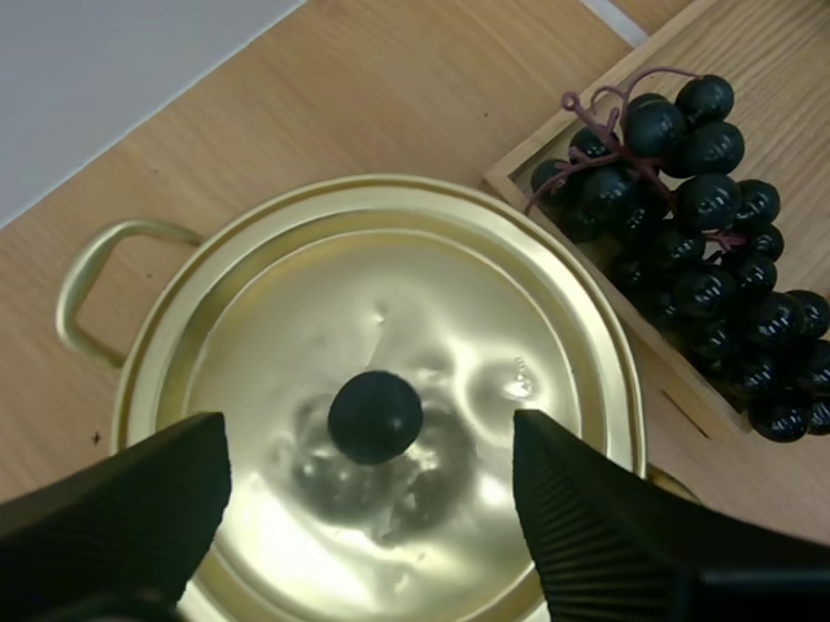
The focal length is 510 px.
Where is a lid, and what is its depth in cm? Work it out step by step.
Location: (428, 305)
Endpoints: (117, 398), (640, 398)
Span in pixels = 640 − 117 = 523 px
Physical span ≈ 16.9 cm
Depth = focal length × physical span / span in pixels = 510 × 16.9 / 523 = 16.5 cm
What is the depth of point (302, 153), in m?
0.261
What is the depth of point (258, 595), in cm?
15.7
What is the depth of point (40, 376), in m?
0.238
